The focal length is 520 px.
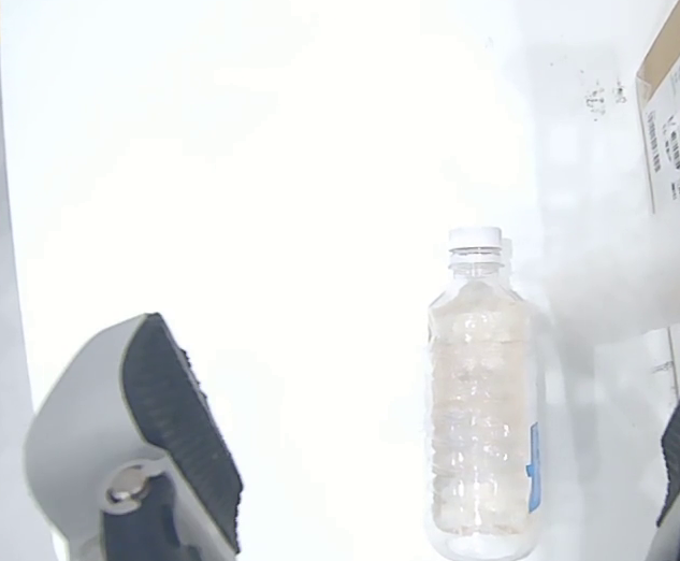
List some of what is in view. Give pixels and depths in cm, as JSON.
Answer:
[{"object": "white cap", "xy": [476, 240], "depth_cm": 28.0}]

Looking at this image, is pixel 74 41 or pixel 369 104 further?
pixel 74 41

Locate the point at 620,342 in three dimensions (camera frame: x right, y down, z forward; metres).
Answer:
(0.169, 0.036, 0.286)

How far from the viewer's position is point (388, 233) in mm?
328

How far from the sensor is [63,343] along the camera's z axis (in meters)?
0.39

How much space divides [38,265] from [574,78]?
0.38 meters

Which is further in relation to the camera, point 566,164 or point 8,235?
point 8,235

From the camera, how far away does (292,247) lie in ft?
1.13

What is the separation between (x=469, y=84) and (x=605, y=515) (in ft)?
0.92

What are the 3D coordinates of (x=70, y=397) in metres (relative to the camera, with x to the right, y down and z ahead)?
(-0.048, 0.021, 0.098)

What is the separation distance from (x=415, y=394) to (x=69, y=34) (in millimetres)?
341

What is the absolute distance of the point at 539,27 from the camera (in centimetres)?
30.6

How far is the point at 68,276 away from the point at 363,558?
27.9 cm

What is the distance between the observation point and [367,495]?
0.33m

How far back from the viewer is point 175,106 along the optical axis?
0.37 m

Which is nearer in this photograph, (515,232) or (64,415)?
(64,415)

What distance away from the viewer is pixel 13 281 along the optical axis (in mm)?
1185

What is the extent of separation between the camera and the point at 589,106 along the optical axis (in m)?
0.30
